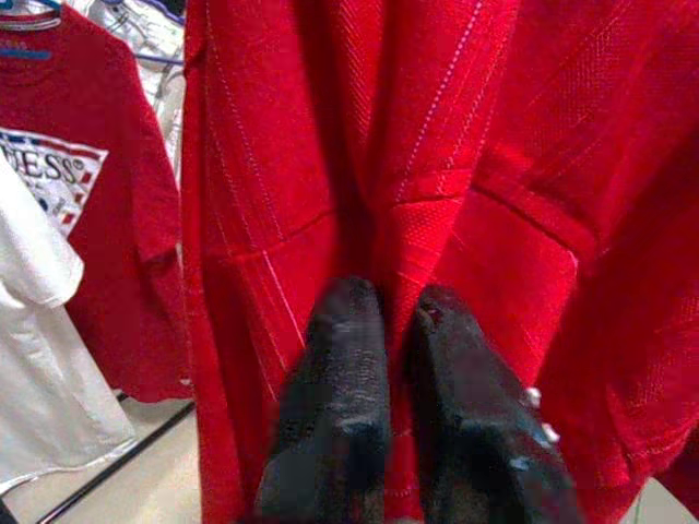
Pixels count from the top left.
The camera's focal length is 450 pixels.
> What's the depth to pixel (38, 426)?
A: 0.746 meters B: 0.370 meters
A
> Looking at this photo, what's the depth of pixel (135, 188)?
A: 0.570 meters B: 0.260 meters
A
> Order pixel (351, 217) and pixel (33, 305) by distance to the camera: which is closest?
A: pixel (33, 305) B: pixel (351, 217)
B
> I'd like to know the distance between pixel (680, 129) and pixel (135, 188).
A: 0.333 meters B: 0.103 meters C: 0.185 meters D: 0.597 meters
D
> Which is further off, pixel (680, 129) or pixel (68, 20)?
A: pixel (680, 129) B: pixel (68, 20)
B
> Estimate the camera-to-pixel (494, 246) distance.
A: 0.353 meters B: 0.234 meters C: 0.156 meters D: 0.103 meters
D
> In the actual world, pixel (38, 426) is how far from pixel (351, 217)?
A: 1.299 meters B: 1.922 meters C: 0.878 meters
C
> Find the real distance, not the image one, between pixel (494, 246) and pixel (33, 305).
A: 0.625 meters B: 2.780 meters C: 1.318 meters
A
